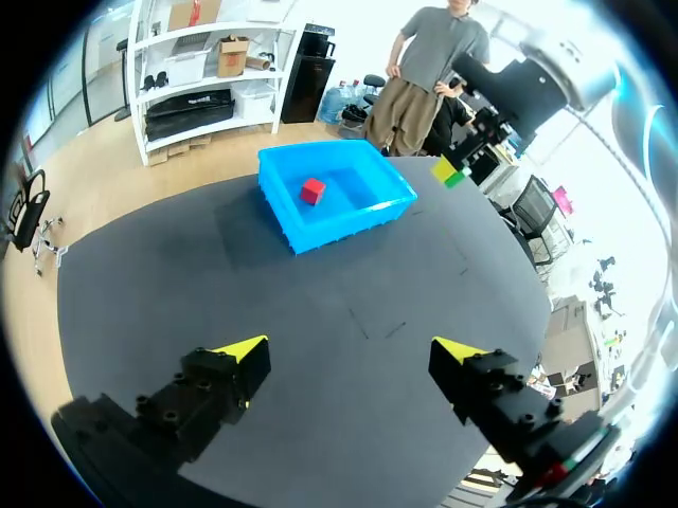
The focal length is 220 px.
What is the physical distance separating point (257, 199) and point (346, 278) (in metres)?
0.195

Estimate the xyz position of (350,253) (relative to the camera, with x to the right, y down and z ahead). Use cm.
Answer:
(0.2, -0.9, 34.6)

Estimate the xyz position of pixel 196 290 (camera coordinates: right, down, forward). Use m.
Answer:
(-0.197, 0.041, 0.237)

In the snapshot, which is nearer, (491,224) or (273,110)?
(491,224)

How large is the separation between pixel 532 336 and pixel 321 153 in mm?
670

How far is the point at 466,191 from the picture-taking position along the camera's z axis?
0.628 m

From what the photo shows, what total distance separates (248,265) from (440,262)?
1.108 ft

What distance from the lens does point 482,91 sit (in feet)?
0.446

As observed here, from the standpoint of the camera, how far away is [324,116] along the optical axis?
1.827 metres

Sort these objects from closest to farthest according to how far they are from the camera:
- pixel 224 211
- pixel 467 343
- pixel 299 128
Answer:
pixel 224 211 < pixel 467 343 < pixel 299 128

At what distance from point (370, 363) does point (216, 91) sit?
2007 millimetres

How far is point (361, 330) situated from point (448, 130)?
183.5 cm

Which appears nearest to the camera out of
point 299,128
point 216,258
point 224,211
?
point 216,258

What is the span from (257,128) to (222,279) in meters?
1.768

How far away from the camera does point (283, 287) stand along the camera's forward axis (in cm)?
28.4

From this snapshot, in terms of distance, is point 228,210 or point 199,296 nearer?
point 199,296

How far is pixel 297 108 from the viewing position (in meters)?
1.574

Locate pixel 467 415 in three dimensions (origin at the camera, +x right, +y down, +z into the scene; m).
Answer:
(0.046, 0.060, 0.061)

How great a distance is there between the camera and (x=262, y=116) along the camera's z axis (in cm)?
137.8

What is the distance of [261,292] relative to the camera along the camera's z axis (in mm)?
270

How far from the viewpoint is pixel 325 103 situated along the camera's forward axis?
5.627ft

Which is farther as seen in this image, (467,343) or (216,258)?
(467,343)

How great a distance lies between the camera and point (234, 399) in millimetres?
63
